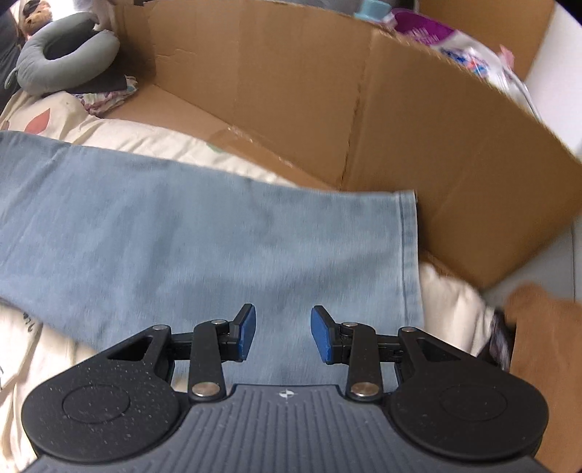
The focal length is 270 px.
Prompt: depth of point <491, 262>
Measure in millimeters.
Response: 235 mm

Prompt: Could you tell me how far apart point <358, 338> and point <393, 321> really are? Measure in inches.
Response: 5.5 in

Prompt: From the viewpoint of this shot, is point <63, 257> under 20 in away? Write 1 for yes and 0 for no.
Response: 1

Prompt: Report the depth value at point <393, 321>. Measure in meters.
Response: 0.205 m

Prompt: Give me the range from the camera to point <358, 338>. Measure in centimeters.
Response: 8.4 cm

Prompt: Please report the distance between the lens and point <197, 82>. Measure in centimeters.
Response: 38.2 cm

